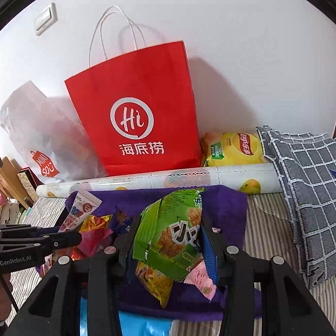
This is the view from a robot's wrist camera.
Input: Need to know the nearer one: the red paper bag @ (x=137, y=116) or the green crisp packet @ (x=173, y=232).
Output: the green crisp packet
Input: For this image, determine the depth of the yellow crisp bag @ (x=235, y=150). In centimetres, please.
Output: 32.3 centimetres
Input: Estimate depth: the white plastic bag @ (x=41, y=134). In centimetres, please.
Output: 27.1 centimetres
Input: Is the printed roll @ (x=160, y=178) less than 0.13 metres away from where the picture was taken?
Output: nope
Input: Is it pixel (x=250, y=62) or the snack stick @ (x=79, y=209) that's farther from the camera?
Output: pixel (x=250, y=62)
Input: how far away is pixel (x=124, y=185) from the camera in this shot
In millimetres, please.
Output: 303 millimetres
